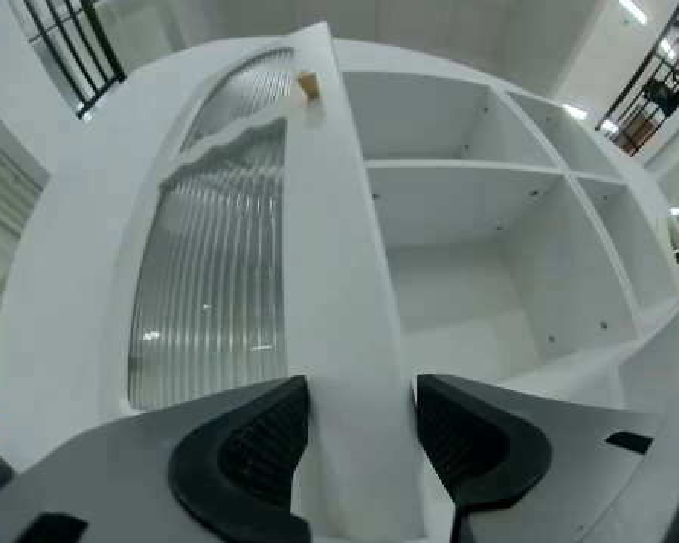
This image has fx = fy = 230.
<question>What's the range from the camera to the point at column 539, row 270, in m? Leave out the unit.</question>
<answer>0.384</answer>
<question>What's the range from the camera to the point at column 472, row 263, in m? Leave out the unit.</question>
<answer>0.485</answer>
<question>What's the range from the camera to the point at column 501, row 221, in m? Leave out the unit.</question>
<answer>0.431</answer>
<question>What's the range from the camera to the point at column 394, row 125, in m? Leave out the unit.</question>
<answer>0.526</answer>
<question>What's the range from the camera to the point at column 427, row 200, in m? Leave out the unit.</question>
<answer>0.354</answer>
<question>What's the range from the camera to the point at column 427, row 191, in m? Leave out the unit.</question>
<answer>0.331</answer>
